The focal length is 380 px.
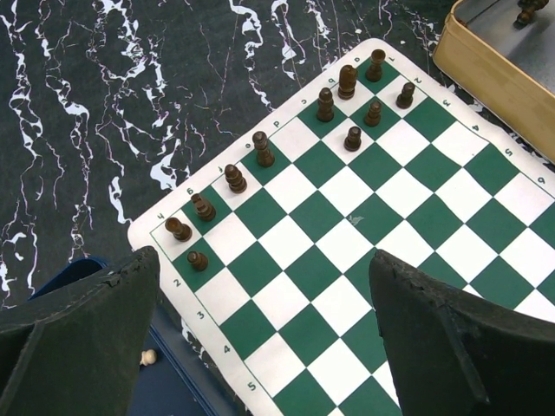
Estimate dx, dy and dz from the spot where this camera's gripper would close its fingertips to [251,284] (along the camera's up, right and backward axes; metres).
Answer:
(-0.048, -0.017, -0.181)

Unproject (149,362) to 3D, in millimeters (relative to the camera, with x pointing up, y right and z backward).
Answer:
(-129, -107, -308)

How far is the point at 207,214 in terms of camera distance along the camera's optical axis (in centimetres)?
34.1

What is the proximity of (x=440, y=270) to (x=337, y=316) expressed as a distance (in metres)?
0.095

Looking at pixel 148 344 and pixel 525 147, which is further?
pixel 525 147

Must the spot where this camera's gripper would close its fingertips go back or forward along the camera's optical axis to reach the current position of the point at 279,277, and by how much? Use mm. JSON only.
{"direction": "forward", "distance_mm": 180}

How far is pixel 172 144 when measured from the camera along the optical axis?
38.5 cm

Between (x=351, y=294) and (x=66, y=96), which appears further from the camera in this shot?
(x=66, y=96)

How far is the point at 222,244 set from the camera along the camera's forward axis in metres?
0.344

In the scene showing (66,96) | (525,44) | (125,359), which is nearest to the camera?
(125,359)

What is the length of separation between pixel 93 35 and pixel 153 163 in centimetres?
20.1

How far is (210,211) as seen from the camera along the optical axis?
338mm

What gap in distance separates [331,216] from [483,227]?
5.16 inches

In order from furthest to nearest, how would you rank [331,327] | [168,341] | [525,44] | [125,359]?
[525,44] > [331,327] > [168,341] > [125,359]

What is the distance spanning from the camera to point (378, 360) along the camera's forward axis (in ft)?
0.987

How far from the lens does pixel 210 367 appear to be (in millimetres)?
312

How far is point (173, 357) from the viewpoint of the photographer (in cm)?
26.7

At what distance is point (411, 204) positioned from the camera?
34.0cm

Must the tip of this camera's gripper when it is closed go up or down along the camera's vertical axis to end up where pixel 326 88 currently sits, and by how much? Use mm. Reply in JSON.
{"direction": "up", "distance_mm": 127}

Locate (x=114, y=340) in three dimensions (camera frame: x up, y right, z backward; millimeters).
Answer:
(-37, -46, -103)

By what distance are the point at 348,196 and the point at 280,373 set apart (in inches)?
6.48

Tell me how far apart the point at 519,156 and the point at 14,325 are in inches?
15.48

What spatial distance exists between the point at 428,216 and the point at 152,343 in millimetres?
266

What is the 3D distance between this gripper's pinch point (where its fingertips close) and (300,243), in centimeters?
19.1

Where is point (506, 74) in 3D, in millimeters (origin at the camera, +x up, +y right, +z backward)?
(114, 196, -324)

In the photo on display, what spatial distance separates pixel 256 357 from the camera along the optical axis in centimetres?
30.9
